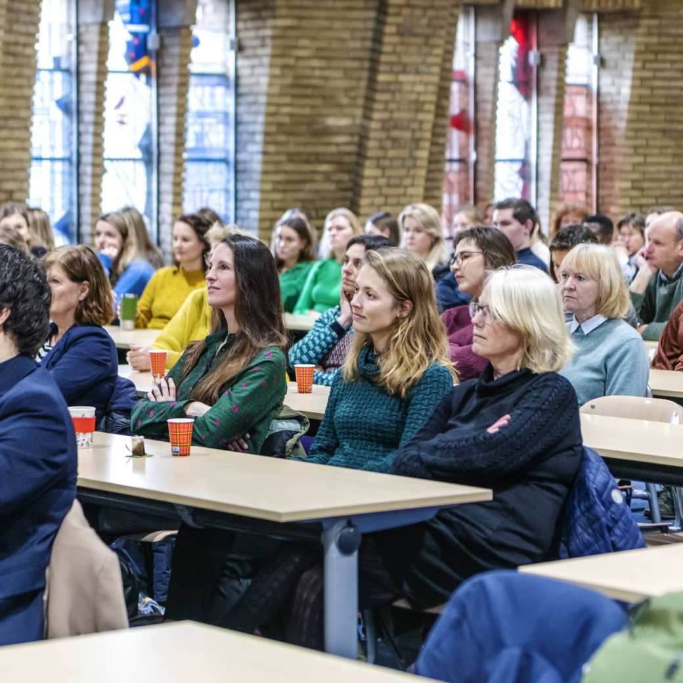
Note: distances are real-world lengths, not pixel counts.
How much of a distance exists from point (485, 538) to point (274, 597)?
61 cm

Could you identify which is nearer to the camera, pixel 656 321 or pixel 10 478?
pixel 10 478

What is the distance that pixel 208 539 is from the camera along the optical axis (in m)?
5.37

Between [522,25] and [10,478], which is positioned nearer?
[10,478]

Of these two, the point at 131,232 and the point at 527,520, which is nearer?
the point at 527,520

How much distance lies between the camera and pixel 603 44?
21.5 metres

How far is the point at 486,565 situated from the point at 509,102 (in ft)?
53.1

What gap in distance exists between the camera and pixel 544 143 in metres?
20.8

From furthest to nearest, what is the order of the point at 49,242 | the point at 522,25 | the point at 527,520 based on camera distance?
the point at 522,25 > the point at 49,242 > the point at 527,520

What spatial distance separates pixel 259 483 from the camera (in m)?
4.86

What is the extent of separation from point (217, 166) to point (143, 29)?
168 cm

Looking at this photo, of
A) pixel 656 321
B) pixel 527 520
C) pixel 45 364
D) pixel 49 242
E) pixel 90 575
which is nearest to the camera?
pixel 90 575

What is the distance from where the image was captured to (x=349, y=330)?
8361mm

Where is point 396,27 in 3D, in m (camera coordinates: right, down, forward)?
(0.51, -2.92, 17.02)

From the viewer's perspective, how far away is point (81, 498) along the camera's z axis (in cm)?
533

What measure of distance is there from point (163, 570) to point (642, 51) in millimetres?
14585

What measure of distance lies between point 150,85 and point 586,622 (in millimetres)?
14274

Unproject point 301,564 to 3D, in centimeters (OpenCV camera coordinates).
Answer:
(-11, 61, 505)

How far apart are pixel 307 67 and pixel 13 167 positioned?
349cm

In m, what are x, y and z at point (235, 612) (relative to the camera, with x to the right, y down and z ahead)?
(-0.30, 0.76, 5.17)

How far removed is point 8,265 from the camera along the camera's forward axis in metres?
4.42

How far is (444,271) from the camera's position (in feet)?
36.6

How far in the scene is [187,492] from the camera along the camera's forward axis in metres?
4.67
